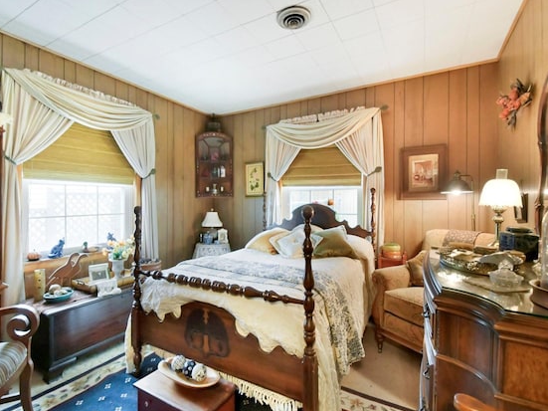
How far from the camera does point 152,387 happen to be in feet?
5.18

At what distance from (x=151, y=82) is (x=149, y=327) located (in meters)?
2.83

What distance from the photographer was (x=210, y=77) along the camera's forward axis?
10.6ft

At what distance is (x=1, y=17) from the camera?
2094 millimetres

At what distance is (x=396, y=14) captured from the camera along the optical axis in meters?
2.19

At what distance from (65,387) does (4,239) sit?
1.34 metres

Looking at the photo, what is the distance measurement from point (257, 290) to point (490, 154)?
296cm

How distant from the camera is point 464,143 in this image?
123 inches

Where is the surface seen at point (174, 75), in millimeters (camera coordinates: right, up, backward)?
(-1174, 1530, -3160)

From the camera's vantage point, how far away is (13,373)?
1.55 metres

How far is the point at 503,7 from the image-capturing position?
2131mm

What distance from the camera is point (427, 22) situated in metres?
2.30

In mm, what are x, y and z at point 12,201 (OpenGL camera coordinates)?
(-2309, 34, -2316)

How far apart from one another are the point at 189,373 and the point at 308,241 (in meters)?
1.09

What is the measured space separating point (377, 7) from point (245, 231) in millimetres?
3324

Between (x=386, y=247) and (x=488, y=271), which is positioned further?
(x=386, y=247)

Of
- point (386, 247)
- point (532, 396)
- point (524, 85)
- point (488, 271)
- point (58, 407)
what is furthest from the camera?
point (386, 247)

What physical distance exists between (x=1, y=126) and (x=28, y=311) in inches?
54.8

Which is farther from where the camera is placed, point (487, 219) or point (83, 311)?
point (487, 219)

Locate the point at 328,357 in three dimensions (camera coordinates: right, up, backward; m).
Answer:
(0.30, -0.85, -1.53)

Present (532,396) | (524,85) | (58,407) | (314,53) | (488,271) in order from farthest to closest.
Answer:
(314,53)
(524,85)
(58,407)
(488,271)
(532,396)

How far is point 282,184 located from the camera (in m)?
4.17

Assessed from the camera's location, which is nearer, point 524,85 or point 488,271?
point 488,271
